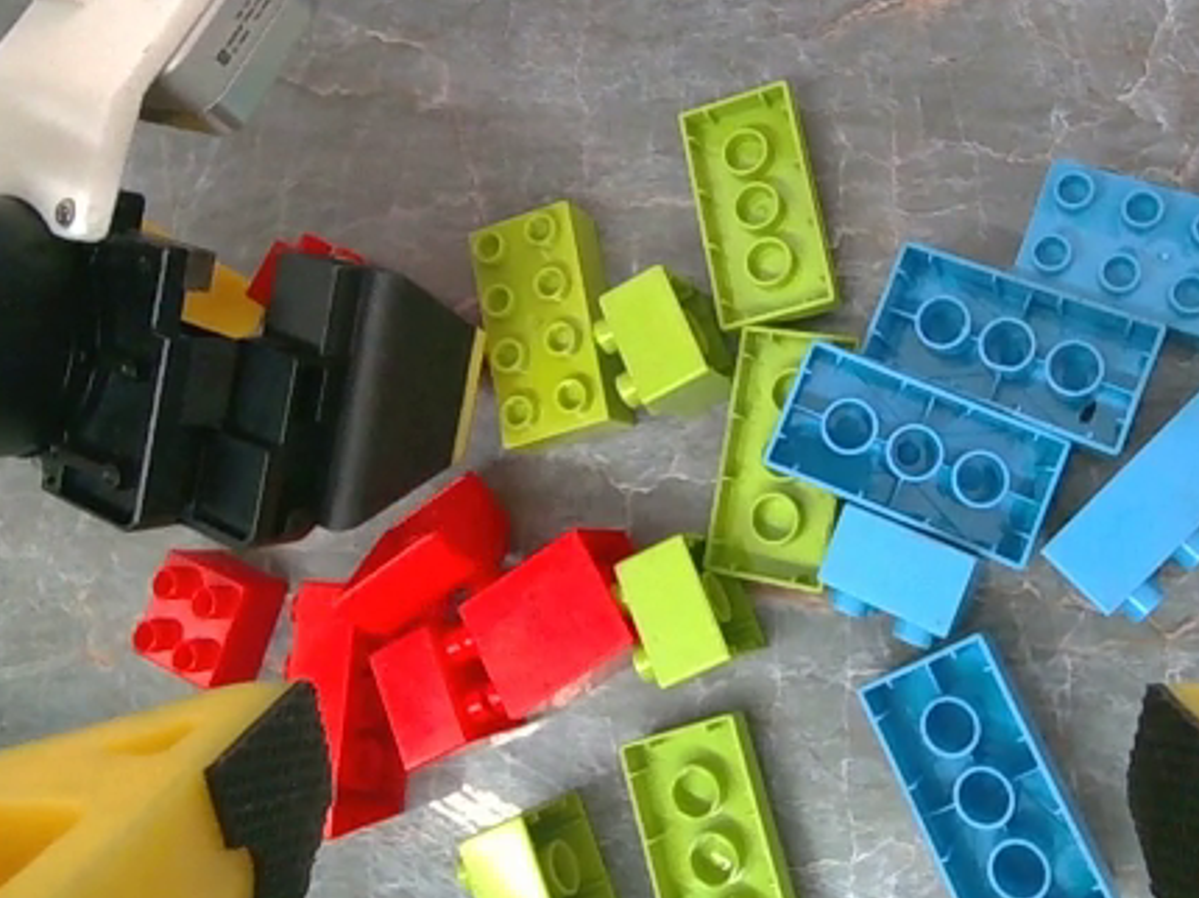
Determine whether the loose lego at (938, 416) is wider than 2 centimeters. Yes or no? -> Yes
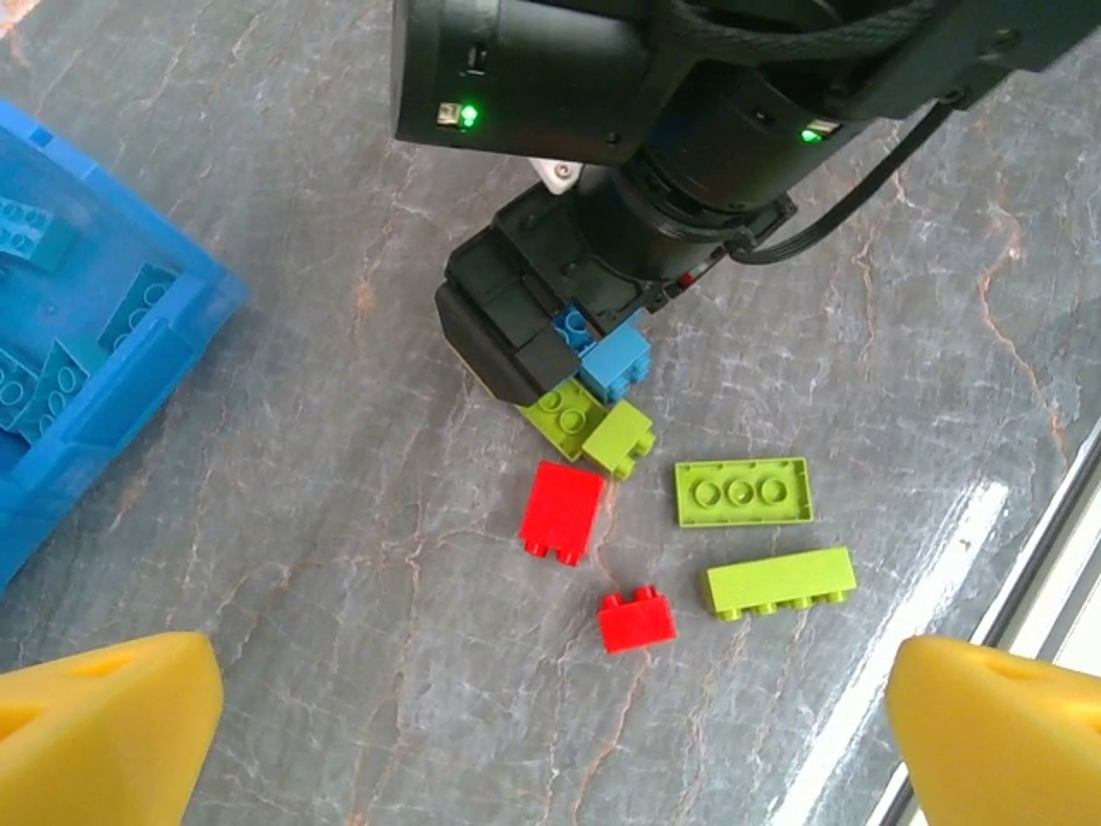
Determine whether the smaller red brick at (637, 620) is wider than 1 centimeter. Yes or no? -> Yes
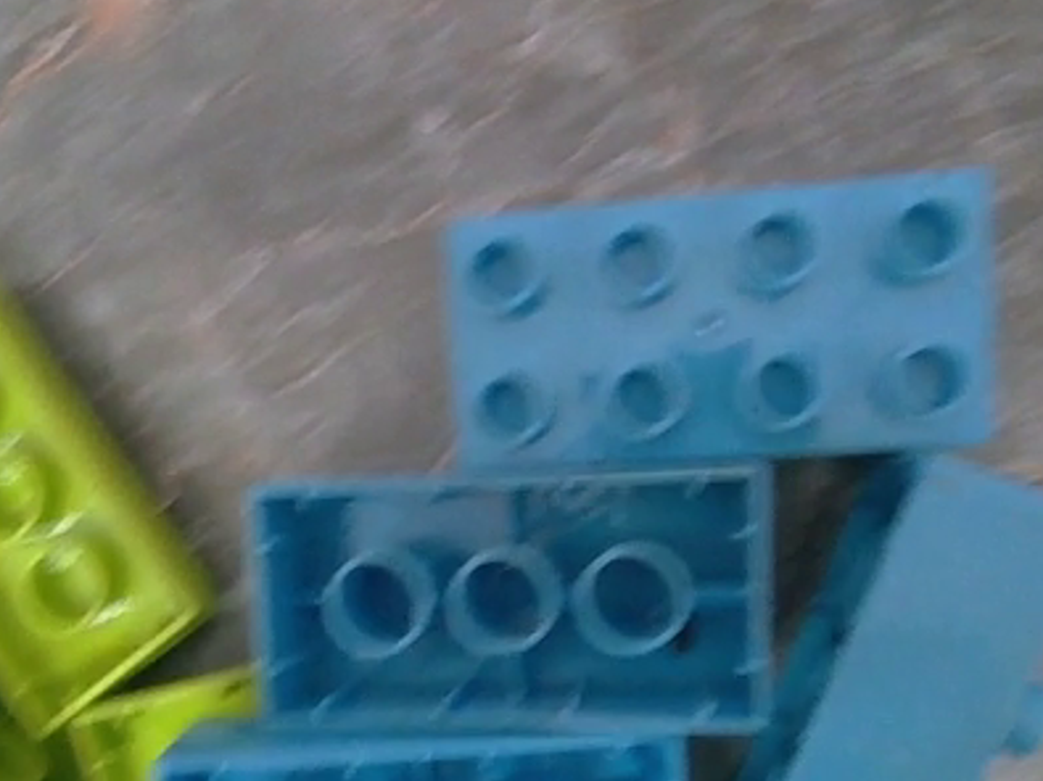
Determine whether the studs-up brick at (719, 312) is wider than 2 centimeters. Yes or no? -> Yes
